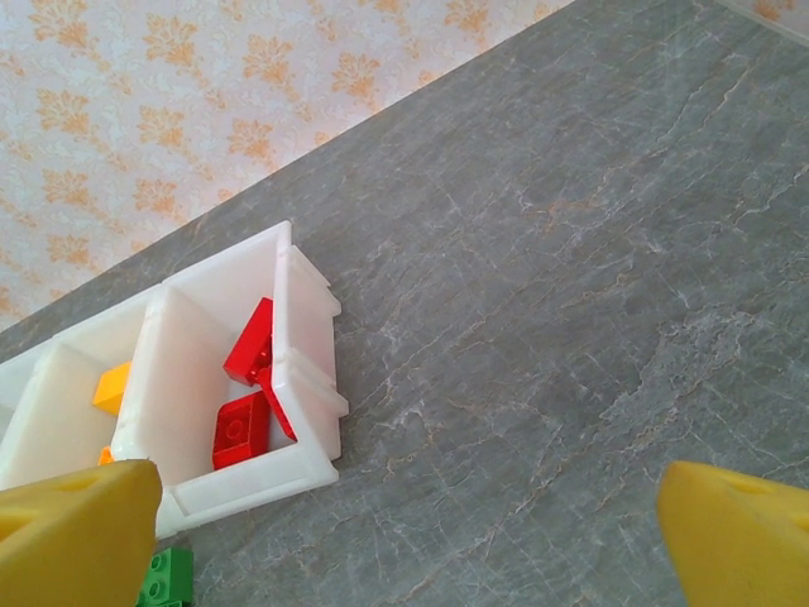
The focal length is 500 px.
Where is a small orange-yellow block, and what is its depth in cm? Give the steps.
Location: (110, 388)
Endpoints: (105, 409), (115, 368)
Size in pixels = √((115 − 105)² + (409 − 368)²) = 42 px
Physical size ≈ 3.6 cm
Distance from the camera = focal length × physical size ÷ size in pixels = 500 × 3.6 ÷ 42 = 42.9 cm
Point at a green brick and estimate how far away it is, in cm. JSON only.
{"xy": [167, 587], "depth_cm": 30.1}
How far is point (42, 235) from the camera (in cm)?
60.8
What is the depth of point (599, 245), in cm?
32.9
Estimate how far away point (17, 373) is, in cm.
43.3
